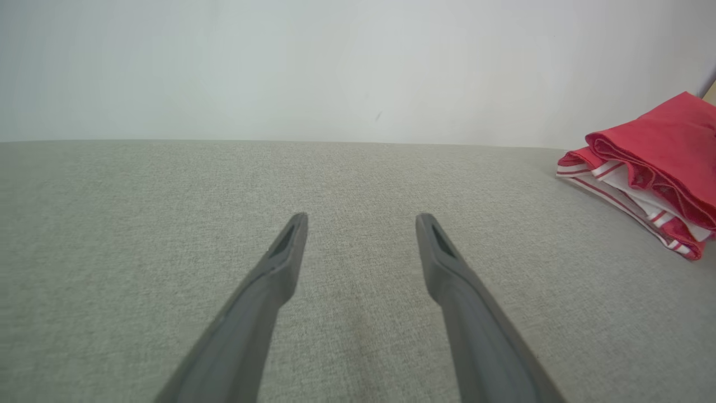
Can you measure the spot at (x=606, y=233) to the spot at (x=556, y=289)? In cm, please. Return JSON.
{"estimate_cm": 13.1}
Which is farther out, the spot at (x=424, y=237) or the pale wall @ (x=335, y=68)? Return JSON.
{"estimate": "pale wall @ (x=335, y=68)"}
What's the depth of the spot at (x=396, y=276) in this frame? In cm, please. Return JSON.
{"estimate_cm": 16.6}
